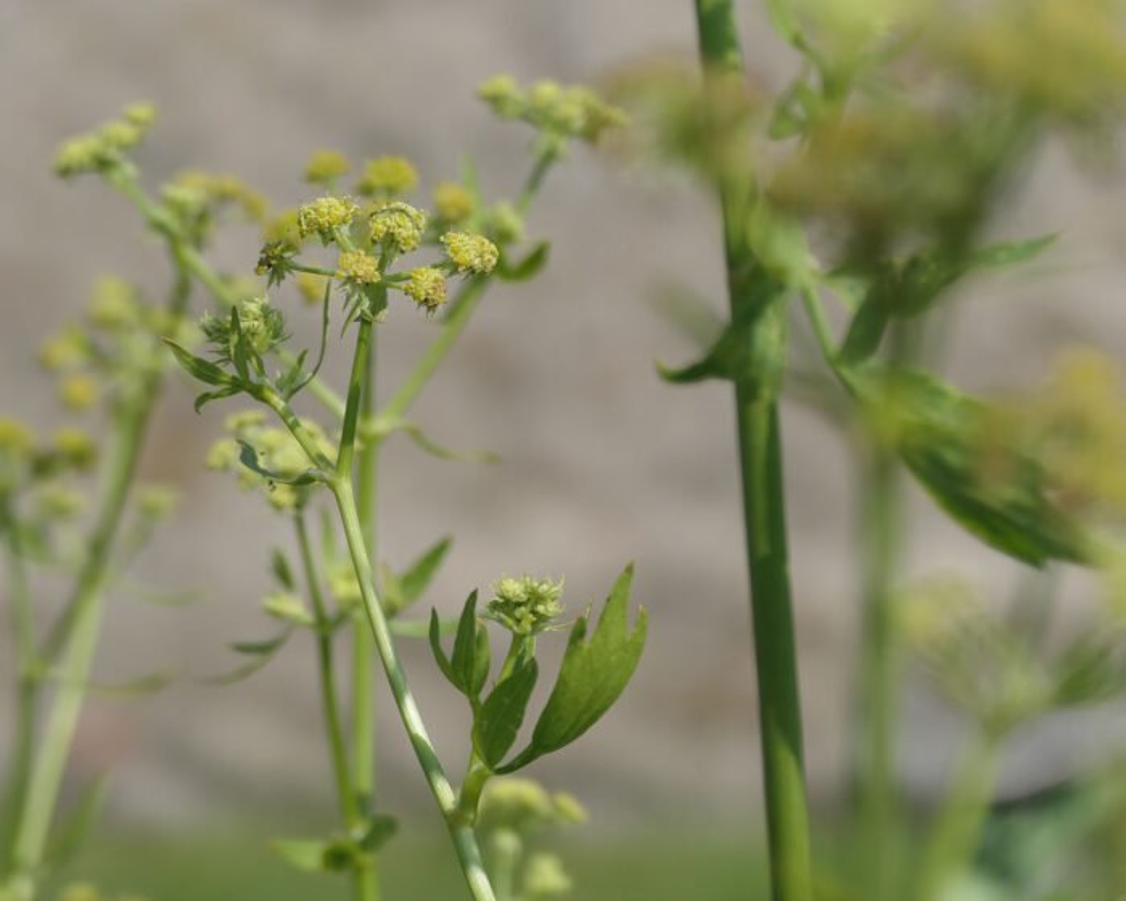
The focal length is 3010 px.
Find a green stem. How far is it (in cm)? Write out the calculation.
Pixel: (328, 684)
Edges: (299, 514), (351, 829)
Size in the image = sqrt((351 - 299)**2 + (829 - 514)**2) = 319 px
Physical size ~ 8.0 cm
Depth = focal length * physical size / size in the image = 3010 * 8.0 / 319 = 75.5 cm
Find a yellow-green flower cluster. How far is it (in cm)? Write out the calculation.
Pixel: (552, 106)
Edges: (478, 90), (624, 123)
Size in the image = sqrt((624 - 478)**2 + (123 - 90)**2) = 150 px
Physical size ~ 4.4 cm
Depth = focal length * physical size / size in the image = 3010 * 4.4 / 150 = 88.3 cm
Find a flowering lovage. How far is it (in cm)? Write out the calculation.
Pixel: (525, 604)
Edges: (486, 607), (558, 602)
Size in the image = sqrt((558 - 486)**2 + (607 - 602)**2) = 72 px
Physical size ~ 1.5 cm
Depth = focal length * physical size / size in the image = 3010 * 1.5 / 72 = 62.7 cm
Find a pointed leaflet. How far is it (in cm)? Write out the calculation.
Pixel: (969, 462)
Edges: (864, 367), (1081, 560)
Size in the image = sqrt((1081 - 864)**2 + (560 - 367)**2) = 290 px
Physical size ~ 6.8 cm
Depth = focal length * physical size / size in the image = 3010 * 6.8 / 290 = 70.6 cm
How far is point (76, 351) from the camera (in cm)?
99.6
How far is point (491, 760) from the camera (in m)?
0.63
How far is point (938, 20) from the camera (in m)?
0.64
